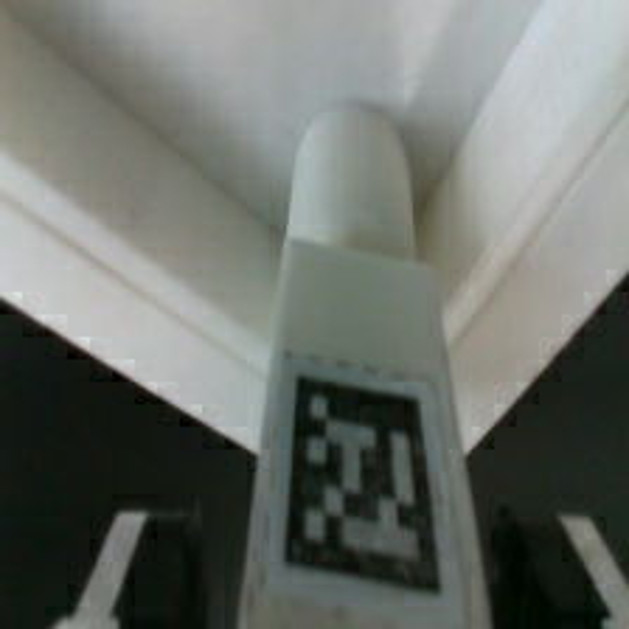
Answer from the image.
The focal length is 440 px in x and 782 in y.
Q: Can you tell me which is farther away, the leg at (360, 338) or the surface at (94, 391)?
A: surface at (94, 391)
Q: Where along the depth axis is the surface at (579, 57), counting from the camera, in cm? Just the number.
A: 8.6
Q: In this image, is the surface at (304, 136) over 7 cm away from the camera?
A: Yes
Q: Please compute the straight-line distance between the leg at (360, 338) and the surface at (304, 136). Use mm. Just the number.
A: 50
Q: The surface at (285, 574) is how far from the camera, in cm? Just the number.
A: 6.0
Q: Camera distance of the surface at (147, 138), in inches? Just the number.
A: 4.7
